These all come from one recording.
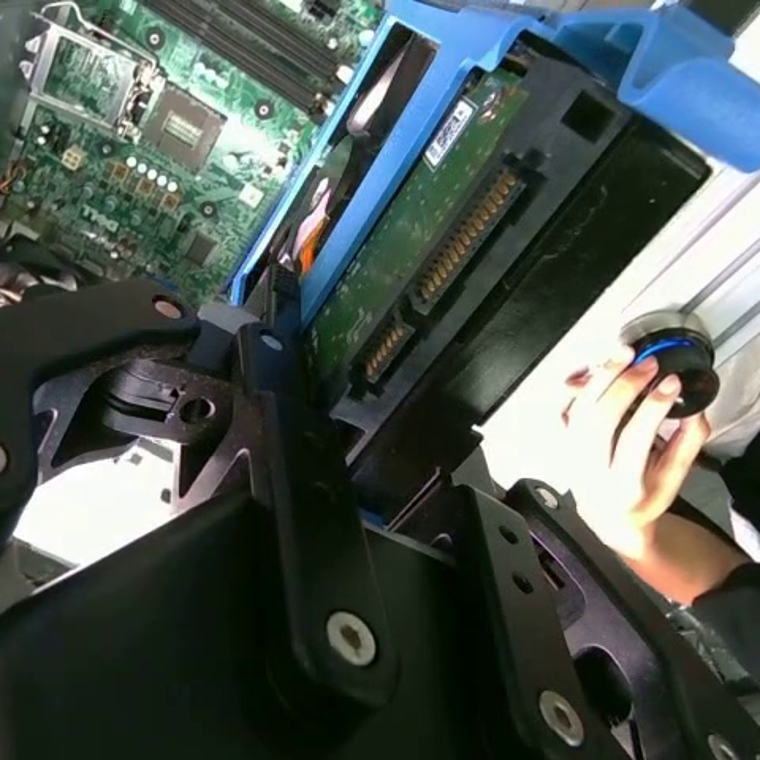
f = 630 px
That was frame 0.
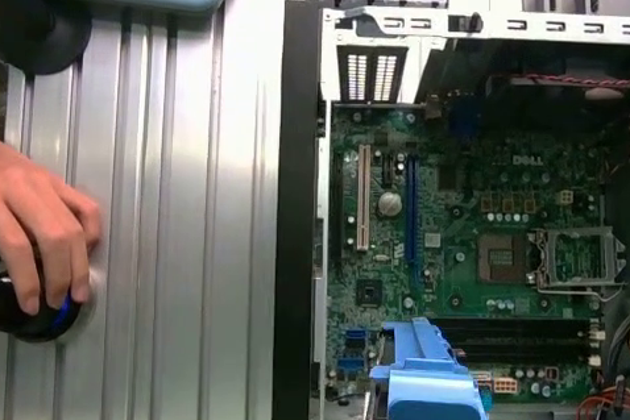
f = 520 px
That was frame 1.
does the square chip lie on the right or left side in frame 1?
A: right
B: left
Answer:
A
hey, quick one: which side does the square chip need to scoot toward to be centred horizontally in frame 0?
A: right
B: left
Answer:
A
